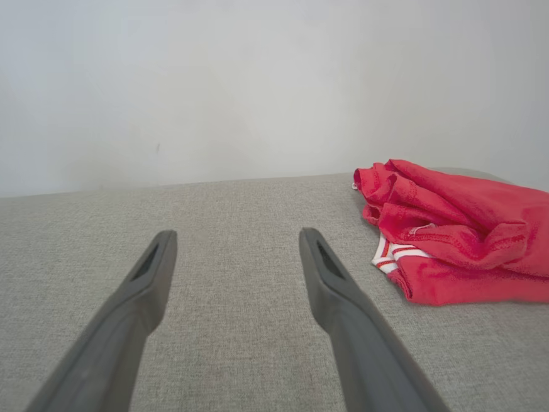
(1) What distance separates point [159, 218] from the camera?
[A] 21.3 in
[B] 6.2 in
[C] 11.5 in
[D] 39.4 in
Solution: [C] 11.5 in
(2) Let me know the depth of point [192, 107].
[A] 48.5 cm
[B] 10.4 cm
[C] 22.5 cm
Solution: [A] 48.5 cm
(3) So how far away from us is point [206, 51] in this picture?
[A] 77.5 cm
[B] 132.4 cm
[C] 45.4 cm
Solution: [C] 45.4 cm
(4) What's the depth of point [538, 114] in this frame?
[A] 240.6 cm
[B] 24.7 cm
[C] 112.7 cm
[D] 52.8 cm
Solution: [D] 52.8 cm
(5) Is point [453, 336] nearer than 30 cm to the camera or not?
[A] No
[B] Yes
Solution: [B] Yes
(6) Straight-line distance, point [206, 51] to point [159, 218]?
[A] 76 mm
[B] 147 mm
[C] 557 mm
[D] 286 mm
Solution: [D] 286 mm
